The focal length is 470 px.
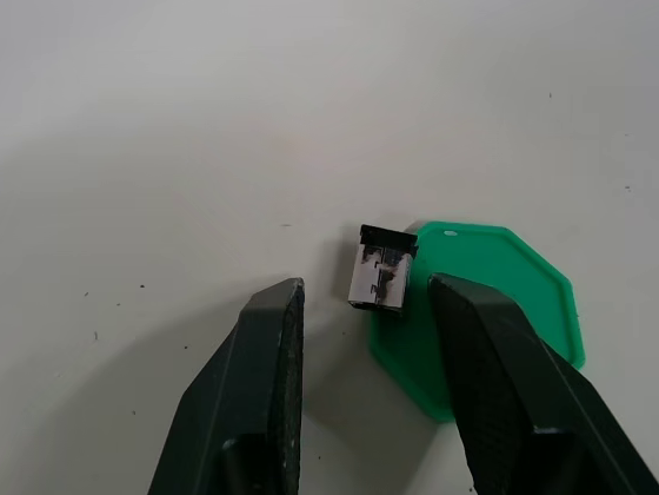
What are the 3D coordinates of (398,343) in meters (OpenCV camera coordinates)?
(0.015, 0.021, 0.102)

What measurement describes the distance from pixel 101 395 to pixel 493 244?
0.096 m

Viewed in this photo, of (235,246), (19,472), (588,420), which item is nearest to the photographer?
(588,420)

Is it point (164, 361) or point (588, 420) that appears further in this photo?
point (164, 361)

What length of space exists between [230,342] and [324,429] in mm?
33

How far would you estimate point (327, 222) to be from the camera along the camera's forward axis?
0.118m

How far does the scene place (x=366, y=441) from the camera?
0.091m

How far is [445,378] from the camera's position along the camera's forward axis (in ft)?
0.314

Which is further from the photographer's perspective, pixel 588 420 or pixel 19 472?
pixel 19 472

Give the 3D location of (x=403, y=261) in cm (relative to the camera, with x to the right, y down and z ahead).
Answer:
(1.7, 0.3, 10.4)

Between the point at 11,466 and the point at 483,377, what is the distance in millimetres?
89

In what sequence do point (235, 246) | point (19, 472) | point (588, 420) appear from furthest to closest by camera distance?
point (235, 246), point (19, 472), point (588, 420)

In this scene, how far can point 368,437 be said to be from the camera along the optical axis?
9.2cm

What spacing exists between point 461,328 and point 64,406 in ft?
0.264

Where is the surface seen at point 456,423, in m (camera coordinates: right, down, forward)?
(0.024, 0.033, 0.086)

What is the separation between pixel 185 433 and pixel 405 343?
0.055 m

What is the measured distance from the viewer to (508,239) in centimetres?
11.5

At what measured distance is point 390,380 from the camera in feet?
0.321

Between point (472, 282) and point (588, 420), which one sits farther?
point (472, 282)

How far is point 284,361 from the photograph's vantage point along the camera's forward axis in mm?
69

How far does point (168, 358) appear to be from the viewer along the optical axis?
0.325ft

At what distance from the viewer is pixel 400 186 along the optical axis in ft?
0.407
